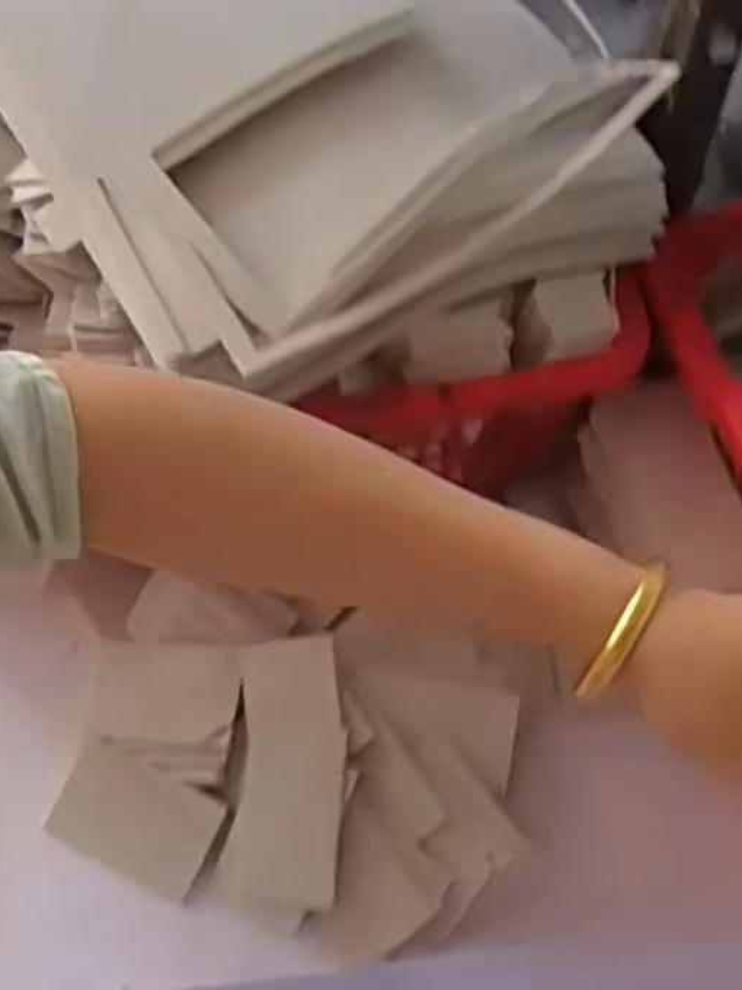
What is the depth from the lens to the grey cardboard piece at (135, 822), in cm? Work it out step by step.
Edges: (63, 785), (206, 858)
Actual size parallel to the image plane: about 8.6 cm
Apparent size = sqrt((206 - 63)^2 + (858 - 785)^2) = 161 px
Focal length: about 1000 px
Distance = focal length * actual size / apparent size = 1000 * 8.6 / 161 = 53.4 cm
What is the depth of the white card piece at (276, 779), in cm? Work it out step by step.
Edges: (304, 636), (274, 921)
Actual size parallel to the image plane: about 15.1 cm
Apparent size = sqrt((304 - 274)^2 + (921 - 636)^2) = 287 px
Distance = focal length * actual size / apparent size = 1000 * 15.1 / 287 = 52.6 cm
